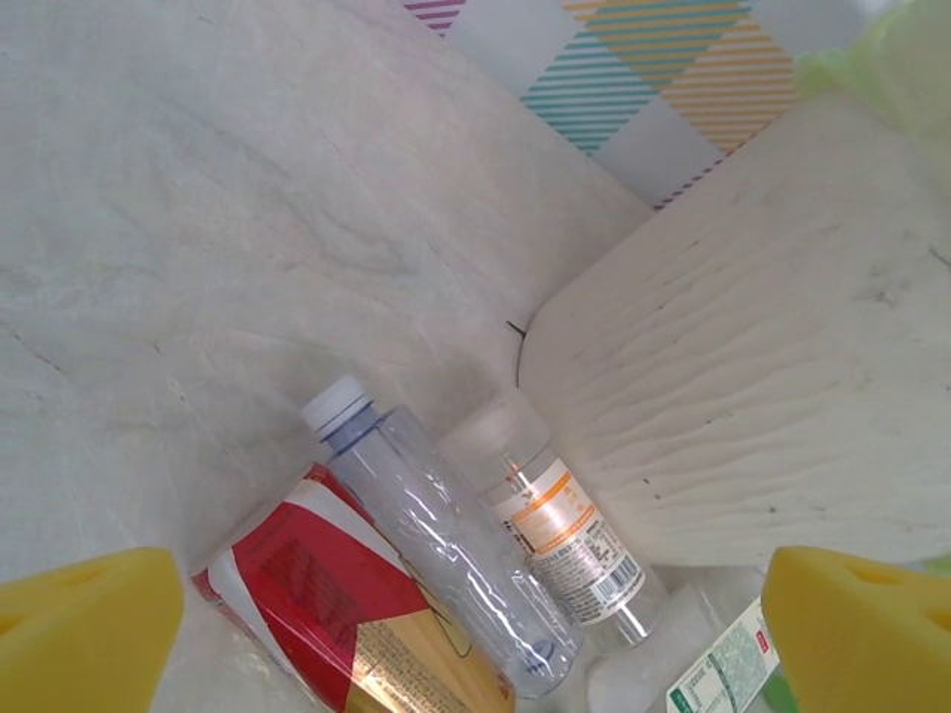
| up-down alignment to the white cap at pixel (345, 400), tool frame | down by 0.068 m |
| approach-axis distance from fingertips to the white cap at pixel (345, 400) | 0.175 m |
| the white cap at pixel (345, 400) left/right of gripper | left |
